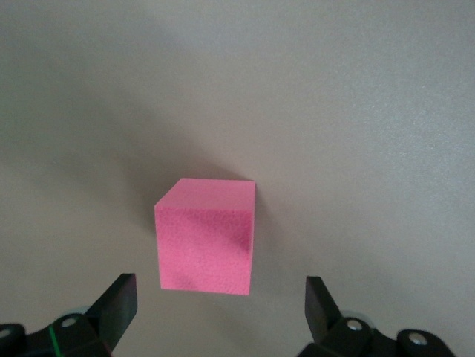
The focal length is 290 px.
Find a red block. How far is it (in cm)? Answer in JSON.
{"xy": [205, 236], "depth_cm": 16.9}
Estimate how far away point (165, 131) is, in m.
0.22
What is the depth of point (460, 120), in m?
0.20
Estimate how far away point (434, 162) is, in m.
0.21
